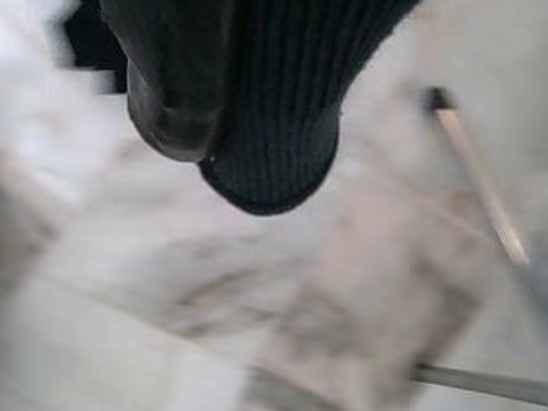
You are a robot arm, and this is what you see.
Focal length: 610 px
what is distance of point (224, 282) to the camera
The camera is 846 mm from point (224, 282).

Quick one: depth of point (247, 401)?
I'd estimate 938 mm.

Depth estimate for point (299, 401), please.
Point (299, 401) sits about 966 mm away.

depth of point (20, 143)
I'd say 685 mm.

How far apart, point to point, are point (433, 381) and point (224, 282)?
That's roughly 361 mm.

